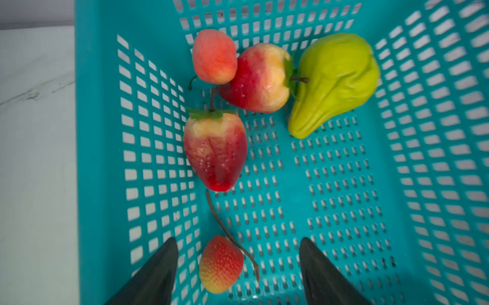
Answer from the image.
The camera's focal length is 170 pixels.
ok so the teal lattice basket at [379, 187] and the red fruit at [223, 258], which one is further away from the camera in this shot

teal lattice basket

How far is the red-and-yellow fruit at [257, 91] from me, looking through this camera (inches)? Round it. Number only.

6

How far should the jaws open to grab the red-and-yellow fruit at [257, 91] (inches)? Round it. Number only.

2

